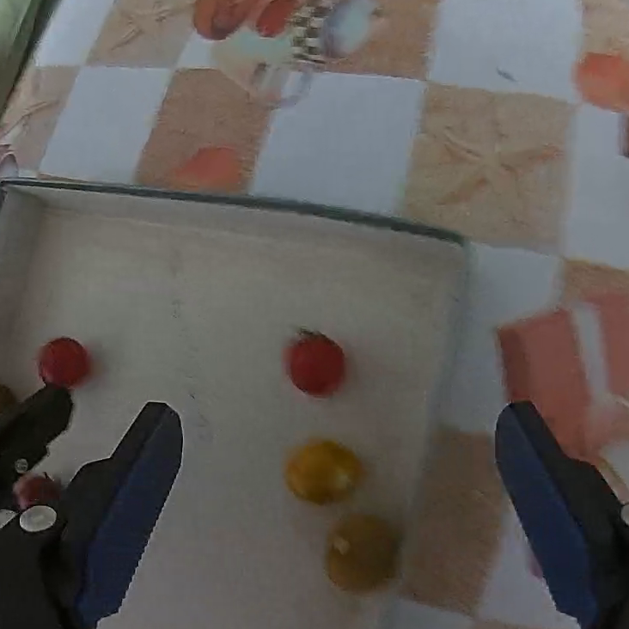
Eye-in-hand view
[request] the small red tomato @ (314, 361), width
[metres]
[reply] Looks like 0.021 m.
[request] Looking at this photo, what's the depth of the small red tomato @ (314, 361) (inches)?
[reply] Maybe 6.8 in.
